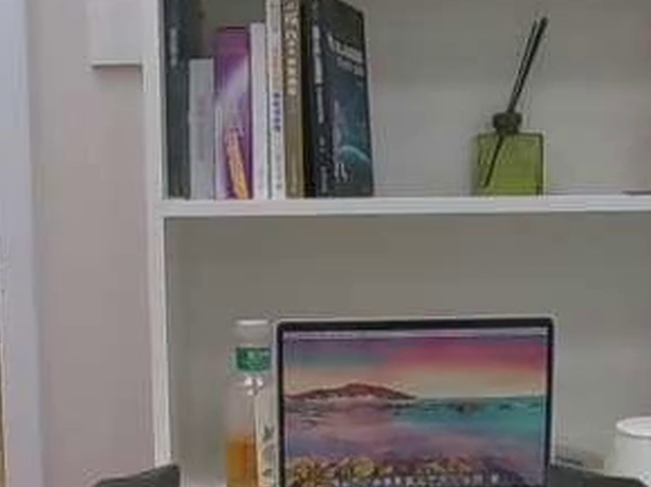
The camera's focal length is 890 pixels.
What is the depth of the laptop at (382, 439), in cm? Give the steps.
Real size: about 29.3 cm
Edges: (279, 439), (551, 439)
Size in pixels = 551 - 279 = 272 px
Depth = focal length * real size / size in pixels = 890 * 29.3 / 272 = 95.9 cm
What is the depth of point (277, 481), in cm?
101.8
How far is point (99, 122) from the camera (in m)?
1.21
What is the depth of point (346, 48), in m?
1.14
